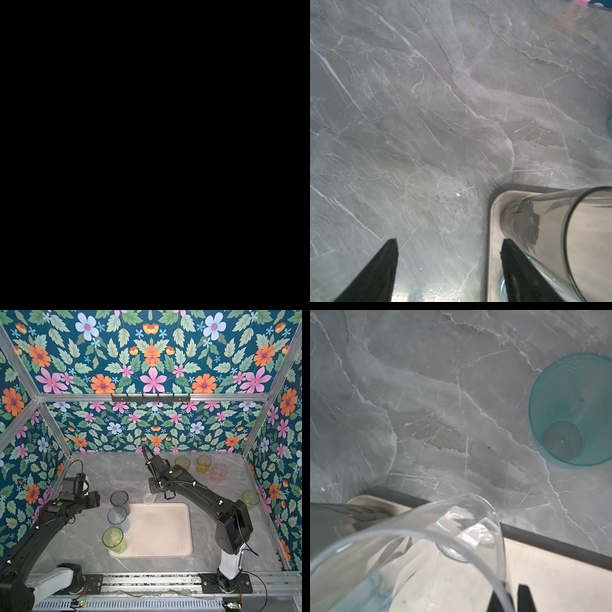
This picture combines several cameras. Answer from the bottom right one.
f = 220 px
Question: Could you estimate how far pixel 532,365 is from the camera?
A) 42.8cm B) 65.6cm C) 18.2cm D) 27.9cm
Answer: D) 27.9cm

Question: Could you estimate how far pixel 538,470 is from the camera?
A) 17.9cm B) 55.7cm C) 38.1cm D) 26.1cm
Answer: D) 26.1cm

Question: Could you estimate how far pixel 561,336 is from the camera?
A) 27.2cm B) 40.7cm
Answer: A) 27.2cm

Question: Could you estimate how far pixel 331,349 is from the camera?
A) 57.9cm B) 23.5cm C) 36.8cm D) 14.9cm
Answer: C) 36.8cm

